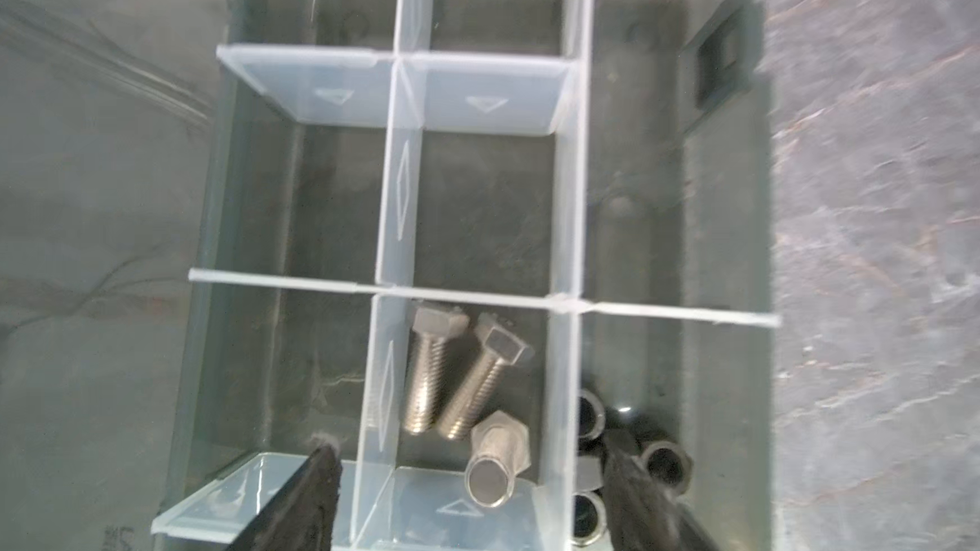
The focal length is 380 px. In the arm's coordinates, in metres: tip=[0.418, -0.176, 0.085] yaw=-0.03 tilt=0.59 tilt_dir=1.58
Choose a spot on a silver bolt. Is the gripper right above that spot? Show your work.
Silver bolt: at (506, 349)
Where the gripper would land: (472, 402)
Gap right in the image ≈ 0.014 m
Gap up in the image ≈ 0.020 m
Image right, in the arm's axes = (cos(yaw), sin(yaw)) = (cos(-0.03), sin(-0.03)) = (1.000, -0.030)
Image up, in the arm's axes = (-sin(yaw), cos(yaw)) = (0.030, 1.000)
Move = gap right × image right + gap up × image up = 0.014 × (1.000, -0.030) + 0.020 × (0.030, 1.000) = (0.015, 0.020) m
New position = tip + move = (0.418, -0.176) + (0.015, 0.020) = (0.433, -0.156) m
Length of the move = √(0.015² + 0.020²) = 0.025 m
Lined up (within 0.02 m)? 0.025 ≥ 0.02, so no
